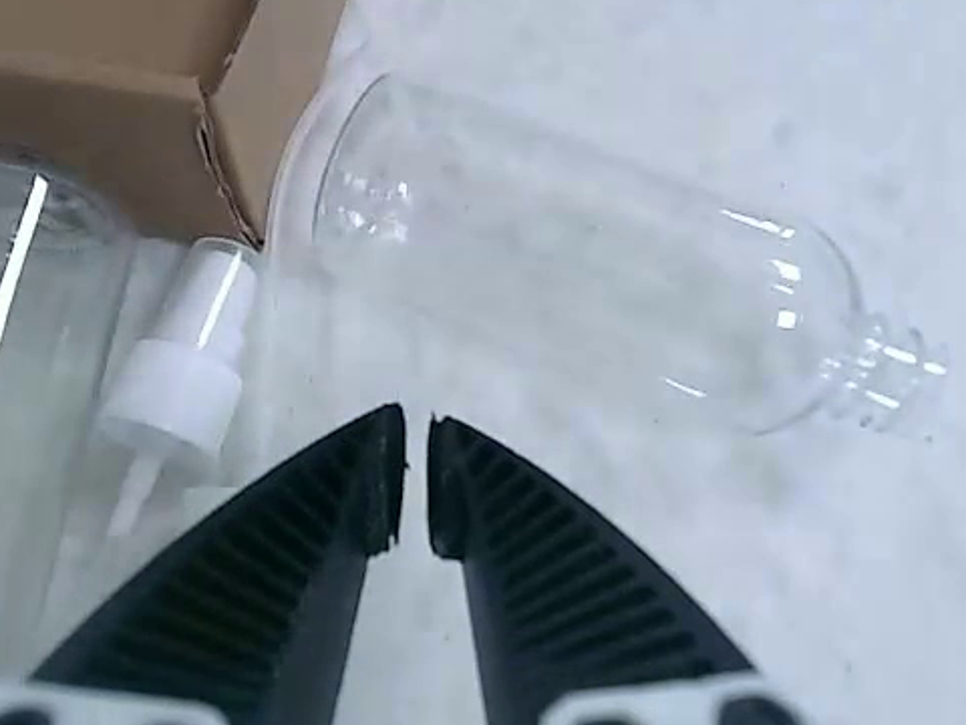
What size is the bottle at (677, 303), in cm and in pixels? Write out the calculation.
Actual span ≈ 13.3 cm
Endpoints: (324, 174), (919, 392)
Span in the image = √((919 − 324)² + (392 − 174)²) = 634 px
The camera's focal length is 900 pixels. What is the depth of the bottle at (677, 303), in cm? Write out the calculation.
Distance from the camera = focal length × actual span / span in the image = 900 × 13.3 / 634 = 18.9 cm
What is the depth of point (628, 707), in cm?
7.6
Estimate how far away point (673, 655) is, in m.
0.086
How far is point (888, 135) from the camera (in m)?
0.209
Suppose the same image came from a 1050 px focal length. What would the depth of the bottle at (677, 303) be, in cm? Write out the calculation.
Distance from the camera = focal length × actual span / span in the image = 1050 × 13.3 / 634 = 22.0 cm
